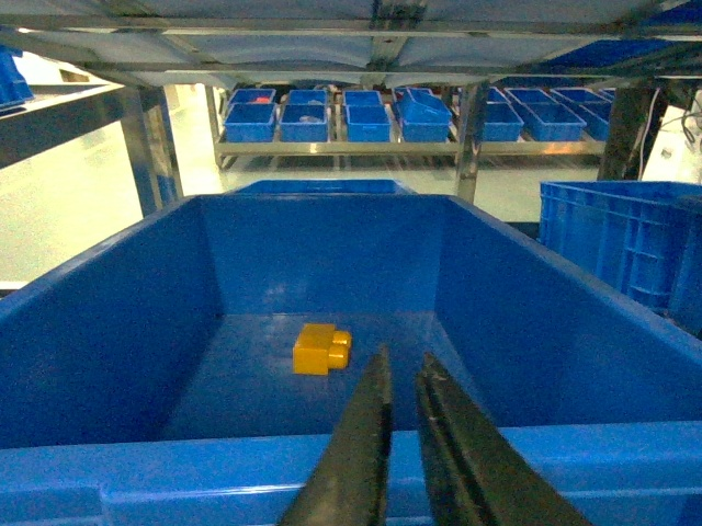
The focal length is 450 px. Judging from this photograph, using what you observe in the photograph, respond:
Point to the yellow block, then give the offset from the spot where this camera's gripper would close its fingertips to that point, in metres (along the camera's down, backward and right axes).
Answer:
(320, 349), offset (0.060, -0.378, -0.049)

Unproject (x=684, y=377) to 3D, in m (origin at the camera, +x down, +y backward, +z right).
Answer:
(0.047, -0.196, 0.147)

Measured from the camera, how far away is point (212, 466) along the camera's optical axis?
0.429 feet

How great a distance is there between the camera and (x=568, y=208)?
0.903 m

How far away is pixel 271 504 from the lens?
0.125m

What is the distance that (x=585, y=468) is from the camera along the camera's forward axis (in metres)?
0.135

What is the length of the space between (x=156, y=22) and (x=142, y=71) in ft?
0.962

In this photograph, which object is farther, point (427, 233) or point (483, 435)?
point (427, 233)

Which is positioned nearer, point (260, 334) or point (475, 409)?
point (475, 409)

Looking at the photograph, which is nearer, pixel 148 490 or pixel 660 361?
pixel 148 490

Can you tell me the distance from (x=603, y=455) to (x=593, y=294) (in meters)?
0.151

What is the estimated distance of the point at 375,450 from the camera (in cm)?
7.1

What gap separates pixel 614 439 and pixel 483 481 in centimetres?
10.4

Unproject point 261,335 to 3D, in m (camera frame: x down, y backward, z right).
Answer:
(0.082, -0.570, -0.124)

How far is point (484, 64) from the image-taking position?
65.0cm

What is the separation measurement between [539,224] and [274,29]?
0.816m

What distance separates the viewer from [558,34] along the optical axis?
0.429 m

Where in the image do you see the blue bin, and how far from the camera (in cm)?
(241,465), 13.1 cm

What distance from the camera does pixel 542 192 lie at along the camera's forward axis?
1.017 m
